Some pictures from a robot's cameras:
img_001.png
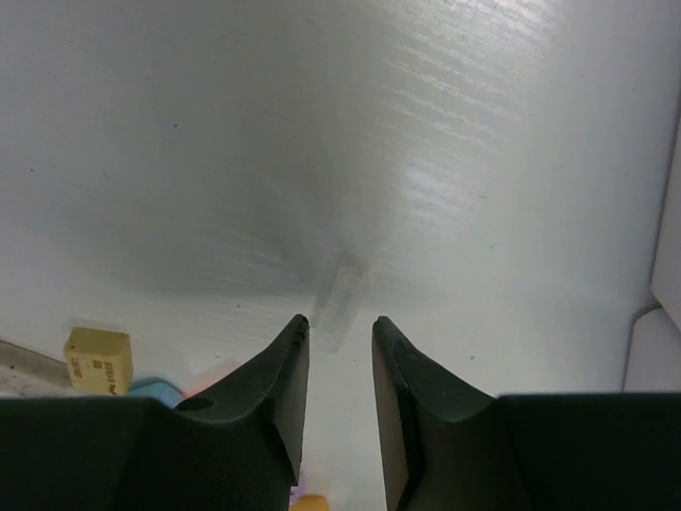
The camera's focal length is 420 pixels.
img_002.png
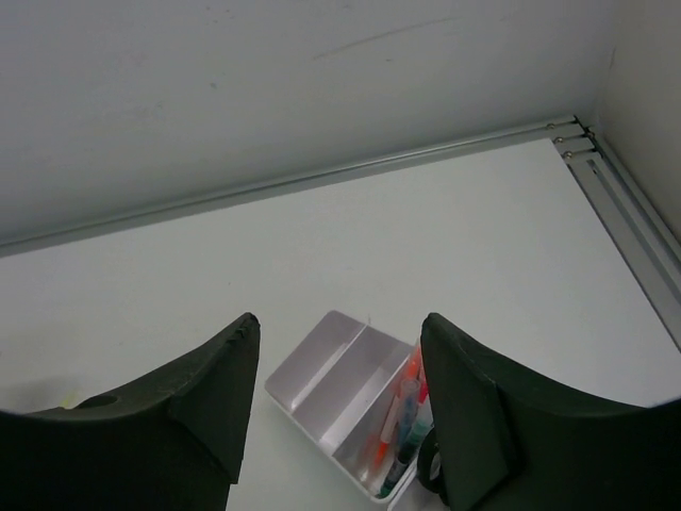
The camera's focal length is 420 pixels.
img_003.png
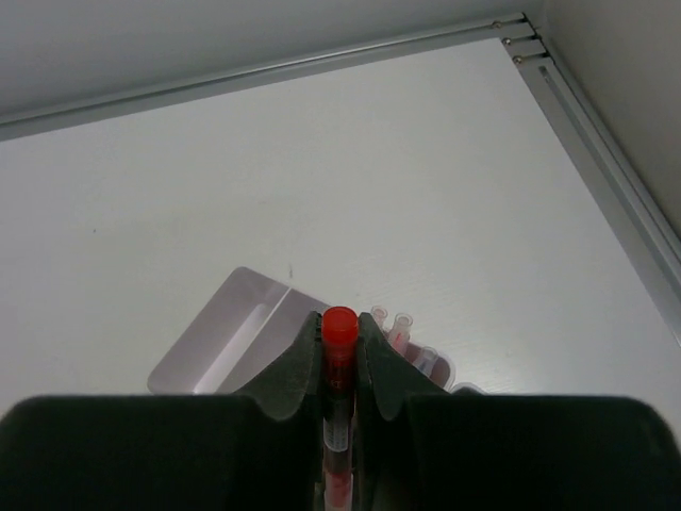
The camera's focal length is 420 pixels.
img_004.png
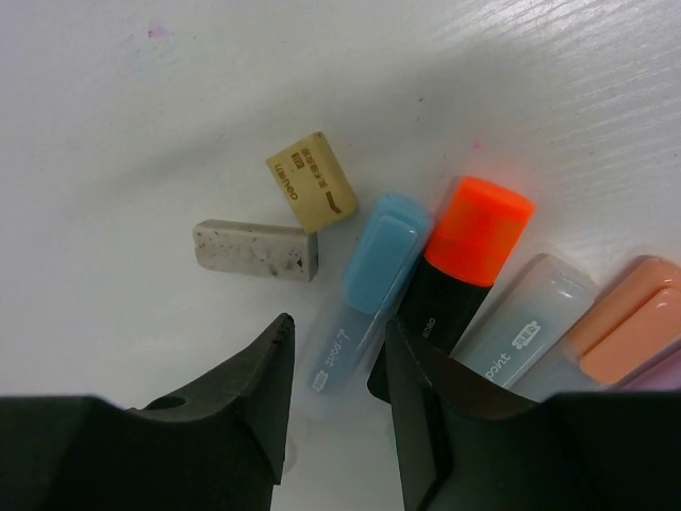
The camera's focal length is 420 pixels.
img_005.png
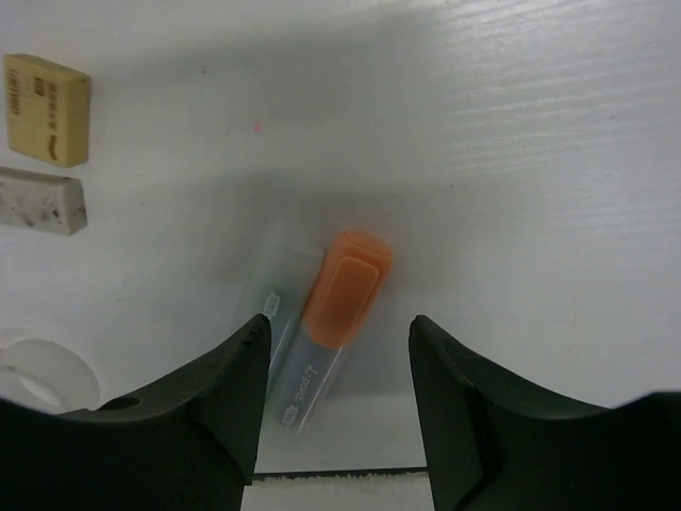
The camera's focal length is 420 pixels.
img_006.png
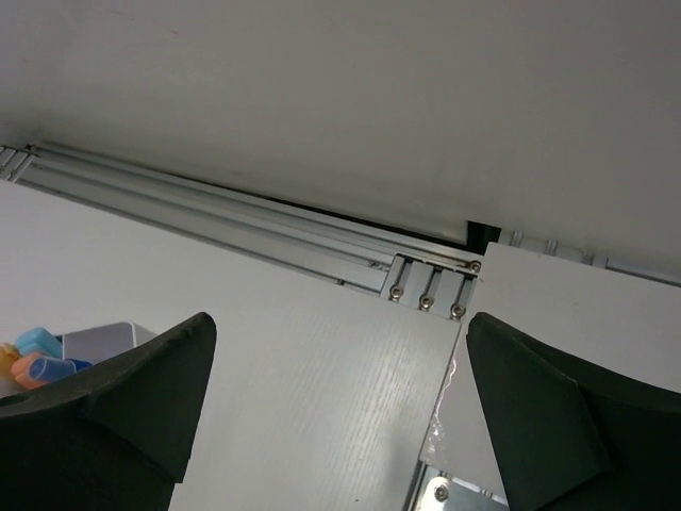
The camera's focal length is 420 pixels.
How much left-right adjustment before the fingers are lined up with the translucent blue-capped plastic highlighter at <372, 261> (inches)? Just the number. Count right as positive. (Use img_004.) +0.5
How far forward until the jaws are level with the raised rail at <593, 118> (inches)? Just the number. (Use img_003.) 11.9
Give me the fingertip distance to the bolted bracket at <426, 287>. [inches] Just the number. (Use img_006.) 10.0
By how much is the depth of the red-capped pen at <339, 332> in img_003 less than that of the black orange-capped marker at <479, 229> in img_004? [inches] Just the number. 1.3
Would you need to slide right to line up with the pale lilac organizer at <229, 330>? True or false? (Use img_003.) false
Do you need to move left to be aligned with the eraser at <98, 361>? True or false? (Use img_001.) true
